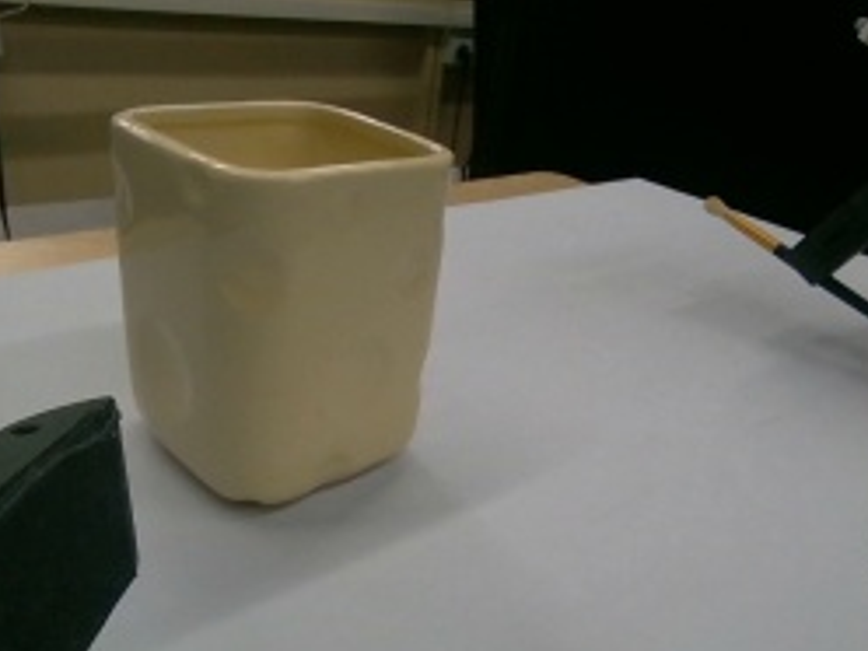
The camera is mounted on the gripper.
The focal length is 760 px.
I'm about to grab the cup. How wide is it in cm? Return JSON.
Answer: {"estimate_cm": 9.8}
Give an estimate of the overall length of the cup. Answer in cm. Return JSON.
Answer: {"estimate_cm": 13.8}
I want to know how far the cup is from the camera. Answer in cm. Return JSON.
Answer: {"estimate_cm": 19.0}
